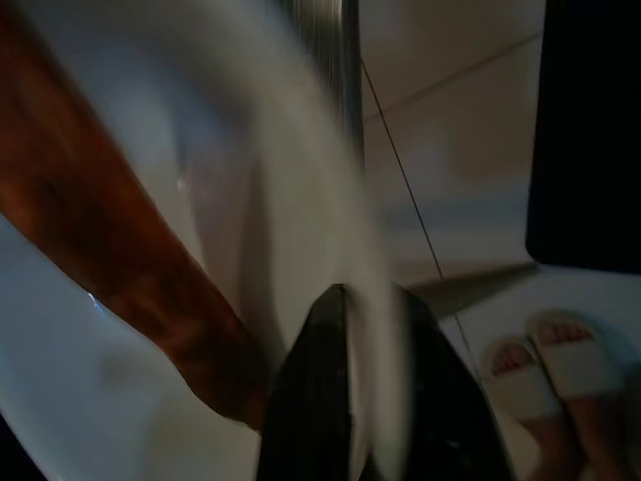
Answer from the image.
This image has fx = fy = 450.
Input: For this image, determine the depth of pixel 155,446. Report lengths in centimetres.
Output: 14.6 centimetres.
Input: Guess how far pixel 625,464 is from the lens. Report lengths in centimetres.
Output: 73.1 centimetres.
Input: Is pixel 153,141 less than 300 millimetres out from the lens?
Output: Yes.
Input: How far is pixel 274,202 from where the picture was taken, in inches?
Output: 4.2 inches.
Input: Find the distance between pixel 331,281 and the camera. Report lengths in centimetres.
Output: 9.9 centimetres.
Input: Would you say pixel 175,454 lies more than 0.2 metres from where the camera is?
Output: No.
